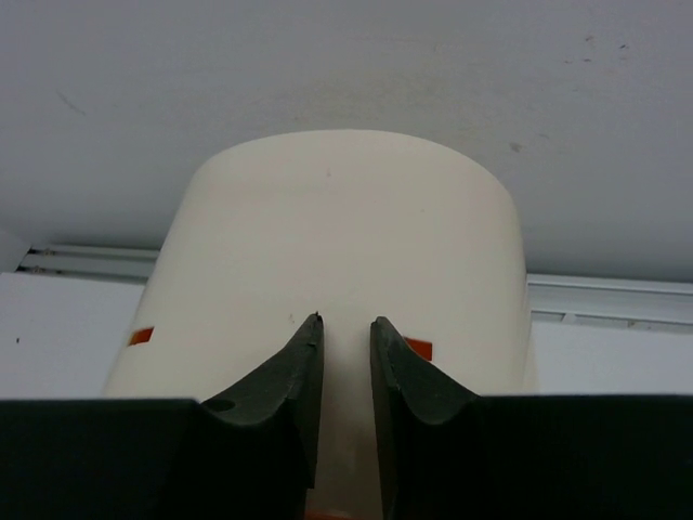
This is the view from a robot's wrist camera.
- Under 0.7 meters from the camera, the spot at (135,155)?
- Yes
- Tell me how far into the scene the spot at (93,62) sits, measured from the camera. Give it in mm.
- ~342 millimeters
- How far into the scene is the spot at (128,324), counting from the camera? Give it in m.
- ~0.500 meters
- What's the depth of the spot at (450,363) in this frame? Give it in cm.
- ~14.8 centimeters
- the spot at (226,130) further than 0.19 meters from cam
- Yes
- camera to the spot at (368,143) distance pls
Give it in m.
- ~0.189 meters
